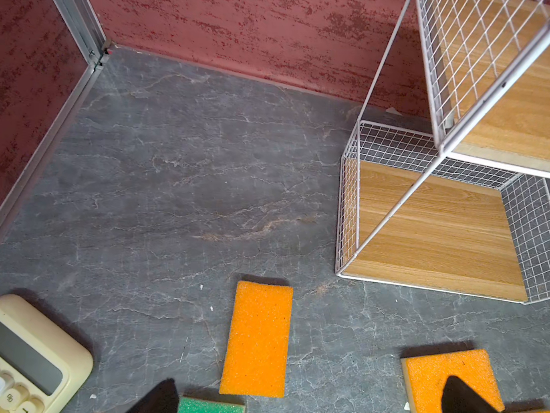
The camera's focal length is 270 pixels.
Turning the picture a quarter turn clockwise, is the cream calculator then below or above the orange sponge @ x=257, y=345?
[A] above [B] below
[A]
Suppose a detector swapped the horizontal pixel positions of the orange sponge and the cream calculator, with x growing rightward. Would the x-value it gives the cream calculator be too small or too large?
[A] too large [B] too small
[A]
